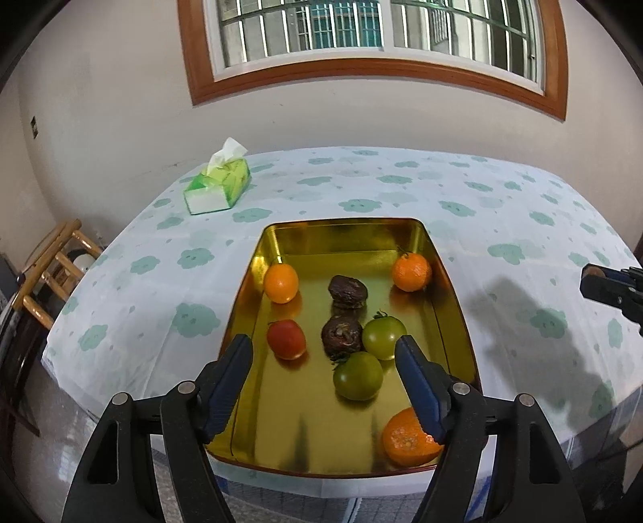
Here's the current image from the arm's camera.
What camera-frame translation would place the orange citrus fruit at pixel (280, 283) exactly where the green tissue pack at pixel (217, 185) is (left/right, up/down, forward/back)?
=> left: 14.3 centimeters, then up: 16.1 centimeters, then forward: 15.4 centimeters
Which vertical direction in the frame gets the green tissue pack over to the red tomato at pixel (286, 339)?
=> down
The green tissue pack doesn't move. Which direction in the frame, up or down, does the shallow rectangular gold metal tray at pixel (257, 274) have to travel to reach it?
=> up
